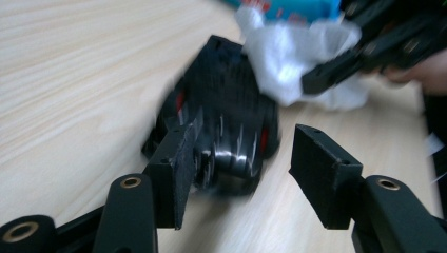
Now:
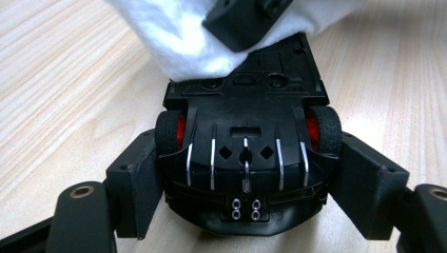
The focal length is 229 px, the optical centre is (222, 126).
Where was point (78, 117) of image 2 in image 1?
[85, 110]
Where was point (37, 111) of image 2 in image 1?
[44, 94]
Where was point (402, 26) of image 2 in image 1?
[340, 111]
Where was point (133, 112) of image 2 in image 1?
[137, 119]
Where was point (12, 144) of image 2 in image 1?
[12, 118]
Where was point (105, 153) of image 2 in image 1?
[107, 148]
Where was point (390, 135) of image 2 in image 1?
hidden
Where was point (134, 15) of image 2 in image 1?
moved
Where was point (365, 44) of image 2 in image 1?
[317, 117]
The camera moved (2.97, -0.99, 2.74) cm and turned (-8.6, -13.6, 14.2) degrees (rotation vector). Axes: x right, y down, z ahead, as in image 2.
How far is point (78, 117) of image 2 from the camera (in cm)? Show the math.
In image 1: (85, 110)
Lens distortion: small
Corrected for the turn = (85, 110) rotated by (8.6, 13.6, -14.2) degrees = (146, 103)
Shift in x = 146 - 78 = 68 px
Pixels from centre = 146 - 222 = -76 px
Depth = (focal length · move right - pixels from centre · move ahead) / shift = (229 · 2.97 - (-76) · 2.74) / 68 = (680.13 - (-208.24)) / 68 = 888.37 / 68 = 13.1 cm
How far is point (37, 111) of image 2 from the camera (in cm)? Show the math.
In image 1: (44, 94)
Lens distortion: small
Corrected for the turn = (44, 94) rotated by (8.6, 13.6, -14.2) degrees = (110, 99)
Shift in x = 110 - 37 = 73 px
Pixels from centre = 110 - 222 = -112 px
Depth = (focal length · move right - pixels from centre · move ahead) / shift = (229 · 2.97 - (-112) · 2.74) / 73 = (680.13 - (-306.88)) / 73 = 987.01 / 73 = 13.5 cm
